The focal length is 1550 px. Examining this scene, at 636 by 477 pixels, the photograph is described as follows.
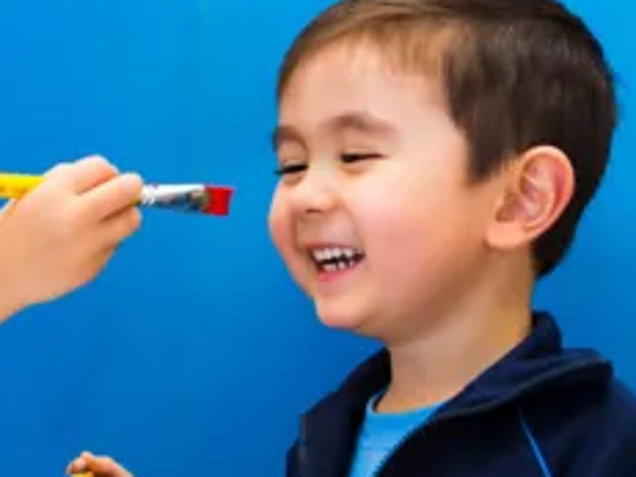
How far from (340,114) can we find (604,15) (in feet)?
0.78

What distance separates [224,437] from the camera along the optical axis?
1.28 meters

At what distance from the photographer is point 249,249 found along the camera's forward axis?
1.27 meters

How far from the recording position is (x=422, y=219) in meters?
1.03

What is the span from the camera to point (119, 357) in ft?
4.36

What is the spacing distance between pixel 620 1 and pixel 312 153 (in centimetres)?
27

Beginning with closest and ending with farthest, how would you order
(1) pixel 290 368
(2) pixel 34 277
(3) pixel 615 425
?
(2) pixel 34 277
(3) pixel 615 425
(1) pixel 290 368

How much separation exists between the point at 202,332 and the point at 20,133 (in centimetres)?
25

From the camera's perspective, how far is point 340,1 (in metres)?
1.17

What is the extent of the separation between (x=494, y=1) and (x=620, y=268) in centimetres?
22

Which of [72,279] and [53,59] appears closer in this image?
[72,279]

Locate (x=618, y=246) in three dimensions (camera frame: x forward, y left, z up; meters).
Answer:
(1.17, -0.21, -0.01)

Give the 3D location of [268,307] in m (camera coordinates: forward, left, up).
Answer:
(1.26, 0.04, -0.06)

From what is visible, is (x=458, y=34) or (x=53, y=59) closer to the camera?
(x=458, y=34)

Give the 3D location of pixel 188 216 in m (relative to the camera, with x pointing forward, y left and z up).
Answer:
(1.28, 0.11, 0.02)

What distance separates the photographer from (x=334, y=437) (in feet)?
3.50

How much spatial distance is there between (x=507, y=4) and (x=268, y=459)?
0.41 m

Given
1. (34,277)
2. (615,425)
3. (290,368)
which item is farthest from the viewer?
(290,368)

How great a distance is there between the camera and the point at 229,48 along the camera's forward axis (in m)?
1.27

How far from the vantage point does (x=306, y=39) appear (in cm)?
110

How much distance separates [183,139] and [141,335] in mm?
171

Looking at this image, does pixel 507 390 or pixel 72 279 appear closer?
pixel 72 279

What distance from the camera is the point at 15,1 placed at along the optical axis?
4.48 feet
